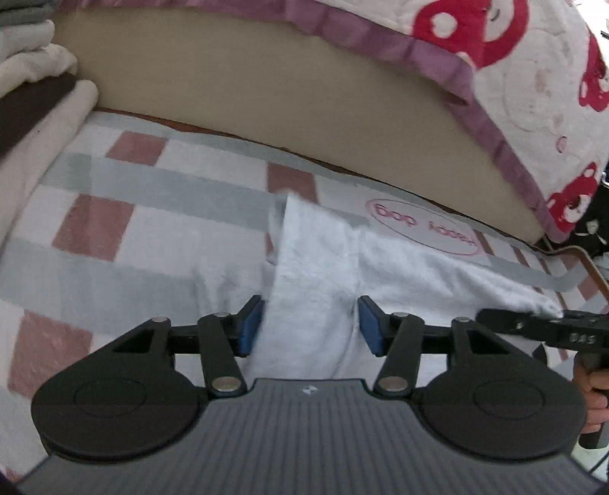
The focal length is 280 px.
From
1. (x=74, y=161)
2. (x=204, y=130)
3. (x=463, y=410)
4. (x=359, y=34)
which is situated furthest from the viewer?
(x=204, y=130)

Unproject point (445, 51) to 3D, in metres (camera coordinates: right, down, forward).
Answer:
(0.184, -0.256, 0.282)

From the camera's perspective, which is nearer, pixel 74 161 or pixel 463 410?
pixel 463 410

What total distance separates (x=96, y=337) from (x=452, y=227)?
54.0 cm

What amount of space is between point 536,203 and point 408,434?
30.05 inches

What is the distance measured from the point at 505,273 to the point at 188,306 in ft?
1.83

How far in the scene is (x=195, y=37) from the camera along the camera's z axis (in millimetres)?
275

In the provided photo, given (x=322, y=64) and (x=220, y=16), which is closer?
(x=220, y=16)

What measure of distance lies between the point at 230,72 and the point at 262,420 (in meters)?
0.40

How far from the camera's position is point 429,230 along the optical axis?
1.405ft

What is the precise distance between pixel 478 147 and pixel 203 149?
0.47 metres

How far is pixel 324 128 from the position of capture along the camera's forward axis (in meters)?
0.41

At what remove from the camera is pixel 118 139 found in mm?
282

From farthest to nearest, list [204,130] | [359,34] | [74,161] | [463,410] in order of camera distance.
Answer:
[204,130] > [359,34] > [74,161] > [463,410]

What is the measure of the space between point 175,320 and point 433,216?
445 millimetres

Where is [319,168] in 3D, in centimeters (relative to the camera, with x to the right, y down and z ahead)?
(1.7, -11.2, 41.7)

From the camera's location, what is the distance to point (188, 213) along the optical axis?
25.8 centimetres

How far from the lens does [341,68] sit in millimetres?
337

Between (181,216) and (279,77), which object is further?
(279,77)

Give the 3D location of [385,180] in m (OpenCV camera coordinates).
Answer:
(0.138, -0.111, 0.488)

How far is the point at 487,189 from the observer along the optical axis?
1.701ft

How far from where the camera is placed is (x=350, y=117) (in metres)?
0.40

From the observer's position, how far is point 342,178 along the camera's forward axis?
42.4cm
